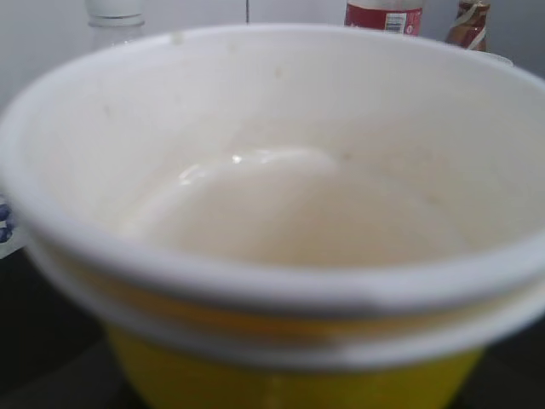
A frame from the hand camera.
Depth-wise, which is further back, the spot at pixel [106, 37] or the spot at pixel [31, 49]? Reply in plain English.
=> That's the spot at pixel [31, 49].
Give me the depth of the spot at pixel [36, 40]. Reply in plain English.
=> 35.7 centimeters.
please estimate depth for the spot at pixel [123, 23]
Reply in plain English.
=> Its depth is about 24.4 centimeters.
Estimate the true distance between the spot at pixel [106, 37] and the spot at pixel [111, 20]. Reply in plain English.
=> It's about 1.1 centimeters.
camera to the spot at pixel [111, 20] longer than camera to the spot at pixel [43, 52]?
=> no
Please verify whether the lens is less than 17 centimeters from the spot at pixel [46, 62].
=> no
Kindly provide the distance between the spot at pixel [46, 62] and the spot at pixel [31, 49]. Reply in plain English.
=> roughly 1.5 centimeters
